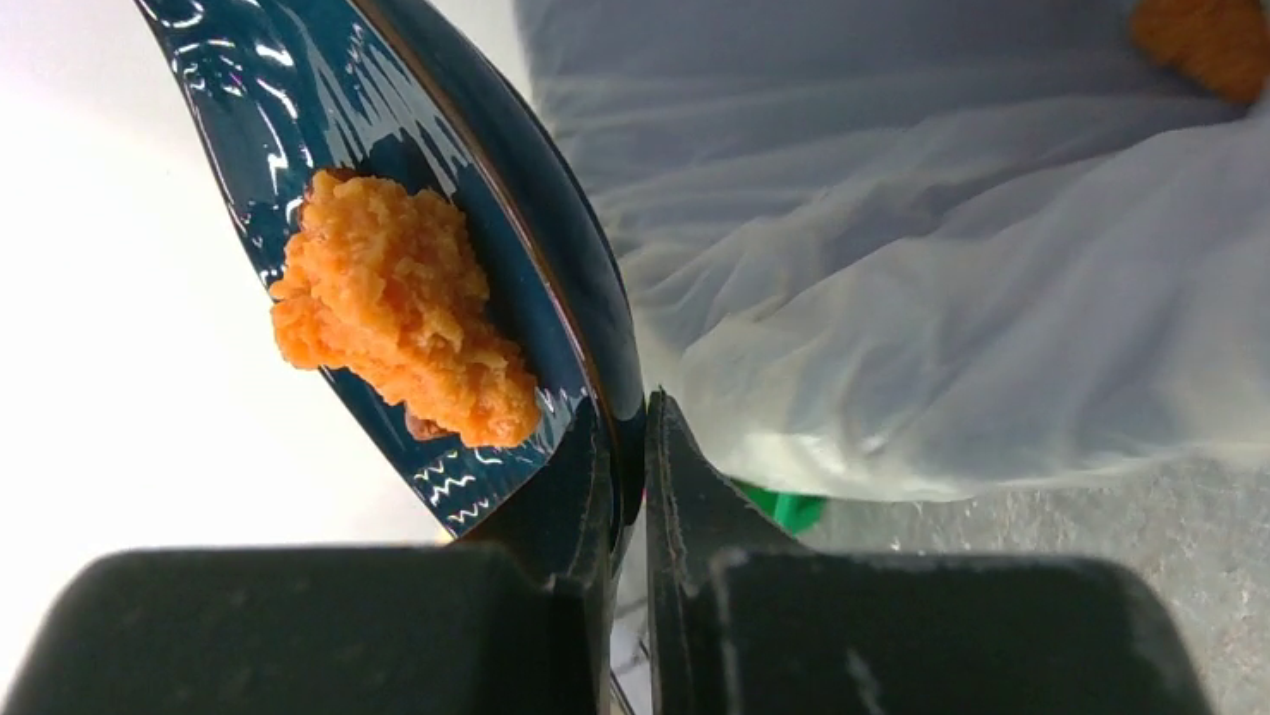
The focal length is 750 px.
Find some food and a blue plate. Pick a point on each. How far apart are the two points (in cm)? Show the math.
Food: pixel (380, 296), depth ~ 14.4 cm
Blue plate: pixel (329, 74), depth ~ 14.5 cm
Offset across the image ~ 4.5 cm
Depth offset = 14.5 - 14.4 = 0.1 cm
Total distance = sqrt(offset across the image**2 + depth offset**2) = sqrt(4.5**2 + 0.1**2) = 4.5 cm
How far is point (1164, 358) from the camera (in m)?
0.10
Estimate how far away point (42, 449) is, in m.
0.53
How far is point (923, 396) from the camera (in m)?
0.13
